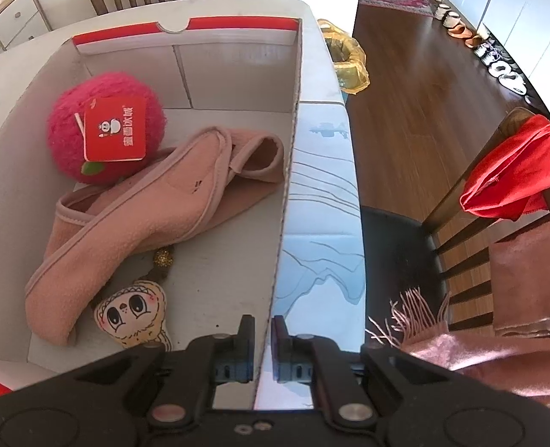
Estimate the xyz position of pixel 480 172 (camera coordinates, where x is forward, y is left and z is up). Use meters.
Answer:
(0.352, -0.275, 0.074)

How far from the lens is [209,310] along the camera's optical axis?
8.93 inches

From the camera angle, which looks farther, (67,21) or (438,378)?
(67,21)

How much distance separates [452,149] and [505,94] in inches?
33.41

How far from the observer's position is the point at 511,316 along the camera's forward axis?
303 mm

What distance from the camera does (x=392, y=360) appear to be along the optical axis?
74 millimetres

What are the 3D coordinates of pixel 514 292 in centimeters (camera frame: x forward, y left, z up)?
(30.5, -30.6, -8.0)

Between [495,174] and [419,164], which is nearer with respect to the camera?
[495,174]

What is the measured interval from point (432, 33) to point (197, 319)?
7.824 feet

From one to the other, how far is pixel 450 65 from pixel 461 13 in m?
1.094

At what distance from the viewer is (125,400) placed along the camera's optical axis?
2.13 inches

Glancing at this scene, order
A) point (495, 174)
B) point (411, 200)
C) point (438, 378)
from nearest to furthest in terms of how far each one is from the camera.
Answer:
point (438, 378), point (495, 174), point (411, 200)

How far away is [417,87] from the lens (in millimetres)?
1390

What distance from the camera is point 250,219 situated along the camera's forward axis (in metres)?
0.259

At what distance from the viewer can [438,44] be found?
1643mm

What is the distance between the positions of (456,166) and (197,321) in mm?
1294

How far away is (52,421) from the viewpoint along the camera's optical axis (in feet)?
0.135

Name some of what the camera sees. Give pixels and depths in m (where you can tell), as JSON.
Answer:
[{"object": "yellow bag", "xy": [347, 60]}, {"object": "red cloth", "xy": [525, 170], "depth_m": 0.300}, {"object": "pink plush ball", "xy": [105, 136]}, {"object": "pink fabric slipper", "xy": [134, 221]}, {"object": "pink fringed scarf", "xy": [547, 264]}]
